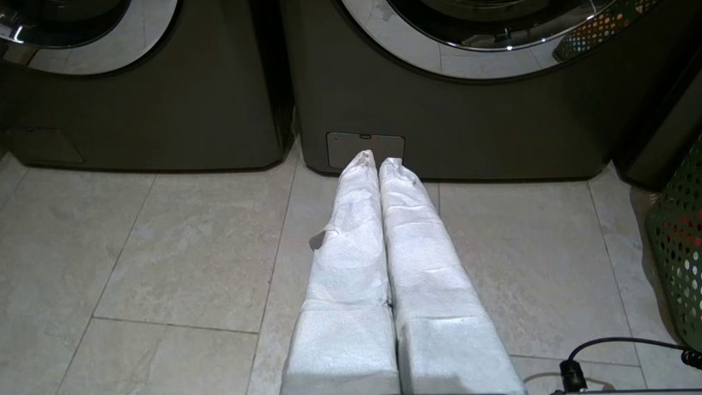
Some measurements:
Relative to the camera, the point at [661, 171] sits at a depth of 37.3 in.
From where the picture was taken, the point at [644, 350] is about 30.9 in away.
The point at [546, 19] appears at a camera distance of 28.0 in.
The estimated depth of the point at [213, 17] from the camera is 28.9 in.
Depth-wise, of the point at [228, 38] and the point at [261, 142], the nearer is the point at [228, 38].
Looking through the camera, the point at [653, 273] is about 34.4 in away.
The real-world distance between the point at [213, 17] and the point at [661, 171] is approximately 36.8 in.
